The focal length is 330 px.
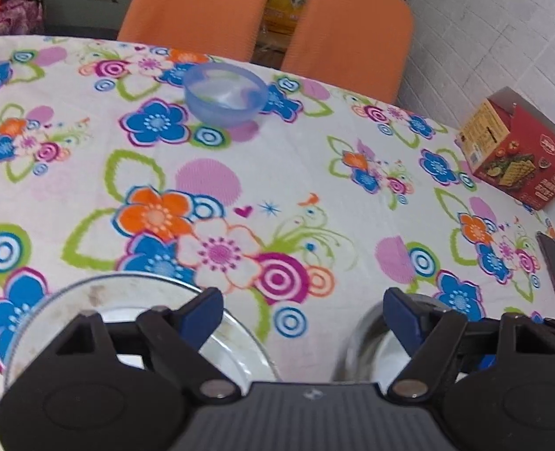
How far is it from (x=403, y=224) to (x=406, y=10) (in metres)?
0.820

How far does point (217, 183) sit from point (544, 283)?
52.8cm

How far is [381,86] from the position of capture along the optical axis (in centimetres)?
92.6

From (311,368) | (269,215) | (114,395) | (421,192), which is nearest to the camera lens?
(114,395)

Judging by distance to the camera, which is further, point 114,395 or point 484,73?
point 484,73

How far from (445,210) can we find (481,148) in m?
0.194

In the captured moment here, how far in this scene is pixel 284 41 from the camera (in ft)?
3.546

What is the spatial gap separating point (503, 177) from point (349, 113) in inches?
12.71

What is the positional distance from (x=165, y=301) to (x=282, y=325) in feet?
0.320

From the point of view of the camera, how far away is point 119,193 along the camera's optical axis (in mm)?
271

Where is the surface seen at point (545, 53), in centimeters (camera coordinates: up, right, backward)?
(42.8, 65.1, -52.3)

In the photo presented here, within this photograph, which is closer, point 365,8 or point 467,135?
point 467,135

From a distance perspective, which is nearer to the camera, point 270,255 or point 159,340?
point 159,340

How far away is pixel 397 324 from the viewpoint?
0.123m

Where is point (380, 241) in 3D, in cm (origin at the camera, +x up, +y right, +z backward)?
(-1.7, 11.0, -34.1)

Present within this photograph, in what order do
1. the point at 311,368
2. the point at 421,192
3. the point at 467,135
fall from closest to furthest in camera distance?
the point at 311,368 → the point at 421,192 → the point at 467,135

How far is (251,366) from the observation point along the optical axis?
197 mm

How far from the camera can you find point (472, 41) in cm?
76.8

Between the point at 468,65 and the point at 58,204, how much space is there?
105.5 centimetres

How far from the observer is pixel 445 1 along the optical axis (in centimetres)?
86.9

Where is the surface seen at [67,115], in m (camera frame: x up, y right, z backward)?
(0.118, -0.240, -0.299)

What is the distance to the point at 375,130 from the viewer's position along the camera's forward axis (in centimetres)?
47.9

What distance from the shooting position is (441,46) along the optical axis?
90.9 centimetres
